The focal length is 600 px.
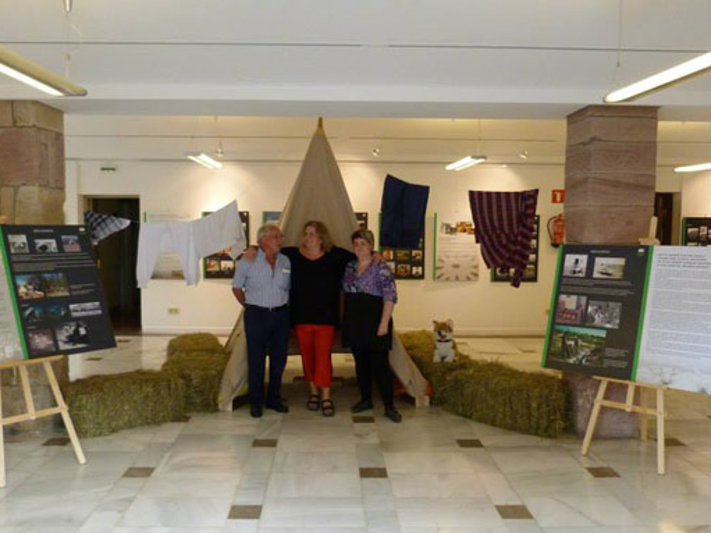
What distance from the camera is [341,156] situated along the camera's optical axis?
8.10 m

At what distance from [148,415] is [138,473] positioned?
0.91m

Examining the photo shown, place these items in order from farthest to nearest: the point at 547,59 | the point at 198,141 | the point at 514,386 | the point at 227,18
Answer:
1. the point at 198,141
2. the point at 514,386
3. the point at 547,59
4. the point at 227,18

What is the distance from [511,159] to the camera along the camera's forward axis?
26.8 feet

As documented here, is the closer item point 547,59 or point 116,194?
point 547,59

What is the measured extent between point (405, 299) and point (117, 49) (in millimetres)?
5673

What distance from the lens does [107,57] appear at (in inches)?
137

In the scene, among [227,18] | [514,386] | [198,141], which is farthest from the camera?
[198,141]

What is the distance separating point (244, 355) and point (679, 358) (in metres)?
3.05

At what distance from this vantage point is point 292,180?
822 centimetres

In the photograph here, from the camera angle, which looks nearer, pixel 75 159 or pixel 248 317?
pixel 248 317

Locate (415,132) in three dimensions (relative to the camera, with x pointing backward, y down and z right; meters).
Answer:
(-7.49, -1.65, 0.74)

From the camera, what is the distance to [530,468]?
3674mm

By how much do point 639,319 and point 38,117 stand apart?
162 inches

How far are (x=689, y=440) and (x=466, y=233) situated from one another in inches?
178

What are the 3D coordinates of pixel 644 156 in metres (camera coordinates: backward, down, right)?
(-4.16, -0.75, 1.97)

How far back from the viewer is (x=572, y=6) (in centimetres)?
279

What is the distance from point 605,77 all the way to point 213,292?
588 centimetres

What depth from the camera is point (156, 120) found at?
23.3 ft

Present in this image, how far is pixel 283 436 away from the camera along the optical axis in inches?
165

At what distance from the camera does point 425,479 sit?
3489mm

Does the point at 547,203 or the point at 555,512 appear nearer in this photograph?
the point at 555,512

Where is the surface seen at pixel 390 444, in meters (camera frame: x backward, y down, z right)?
(-4.06, 1.20, 0.23)
